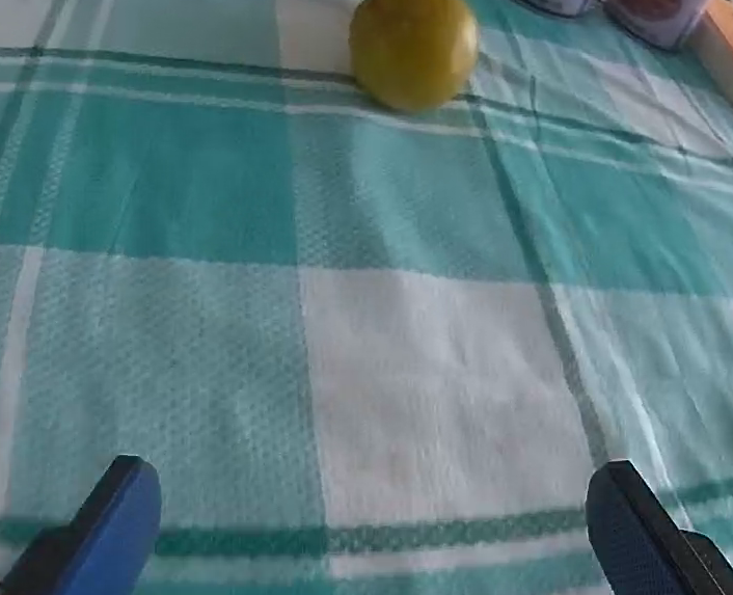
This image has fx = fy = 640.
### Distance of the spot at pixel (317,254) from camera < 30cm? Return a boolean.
True

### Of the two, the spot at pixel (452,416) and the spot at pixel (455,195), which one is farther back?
The spot at pixel (455,195)

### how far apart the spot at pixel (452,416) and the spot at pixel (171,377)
Approximately 7.3cm

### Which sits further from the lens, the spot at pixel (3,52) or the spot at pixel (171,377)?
The spot at pixel (3,52)

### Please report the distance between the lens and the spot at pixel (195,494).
Approximately 13.6cm

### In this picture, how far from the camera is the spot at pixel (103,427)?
Approximately 13.8cm

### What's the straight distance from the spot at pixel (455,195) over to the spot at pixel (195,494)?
Approximately 13.6cm

